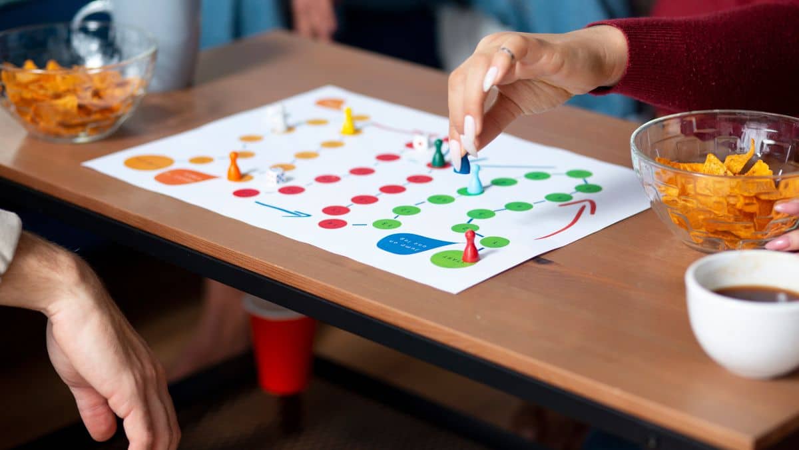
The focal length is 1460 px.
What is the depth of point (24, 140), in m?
1.353
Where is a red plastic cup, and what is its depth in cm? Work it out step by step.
Location: (280, 346)
Edges: (268, 302), (293, 393)
Apparent size = sqrt((293 - 268)^2 + (393 - 302)^2) = 94 px
Real size: about 10.7 cm
Distance = focal length * real size / apparent size = 1460 * 10.7 / 94 = 166.2 cm
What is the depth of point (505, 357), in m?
0.984
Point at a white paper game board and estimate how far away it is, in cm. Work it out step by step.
Location: (383, 186)
Edges: (88, 162), (647, 206)
Apparent size = sqrt((647 - 88)^2 + (206 - 162)^2) = 561 px
Real size: about 47.3 cm
Distance = focal length * real size / apparent size = 1460 * 47.3 / 561 = 123.1 cm
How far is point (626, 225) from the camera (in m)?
1.159
